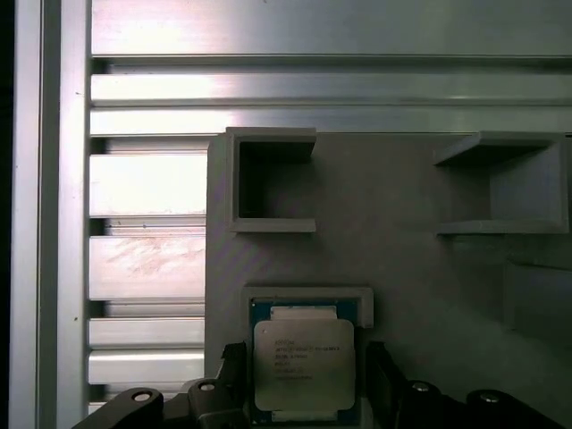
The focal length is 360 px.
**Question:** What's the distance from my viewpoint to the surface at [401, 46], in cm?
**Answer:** 17.8 centimetres

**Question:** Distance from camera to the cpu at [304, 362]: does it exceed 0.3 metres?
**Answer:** Nope

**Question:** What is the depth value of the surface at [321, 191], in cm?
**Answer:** 16.8 centimetres

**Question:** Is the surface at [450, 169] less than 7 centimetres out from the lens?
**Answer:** Nope

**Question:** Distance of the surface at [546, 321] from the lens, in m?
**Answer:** 0.144 metres

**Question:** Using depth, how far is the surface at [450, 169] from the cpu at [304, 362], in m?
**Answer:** 0.112 metres

